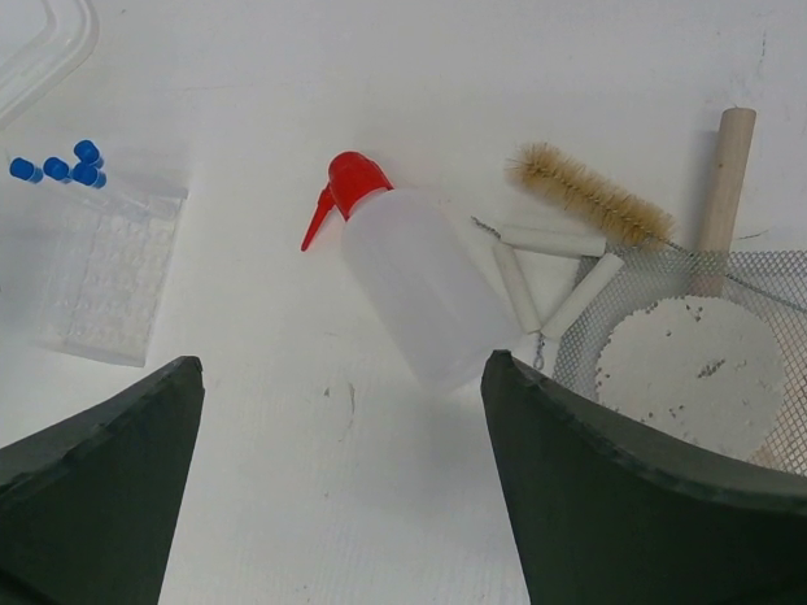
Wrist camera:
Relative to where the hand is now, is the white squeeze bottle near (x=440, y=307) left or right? right
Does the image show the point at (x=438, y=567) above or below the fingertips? below
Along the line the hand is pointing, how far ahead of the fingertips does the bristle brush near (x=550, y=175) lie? 16.9 centimeters
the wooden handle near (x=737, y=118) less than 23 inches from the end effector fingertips yes
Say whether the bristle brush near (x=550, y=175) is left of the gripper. no
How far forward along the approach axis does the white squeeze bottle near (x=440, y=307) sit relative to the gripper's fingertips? 9.4 centimeters
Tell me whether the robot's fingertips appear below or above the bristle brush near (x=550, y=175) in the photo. below
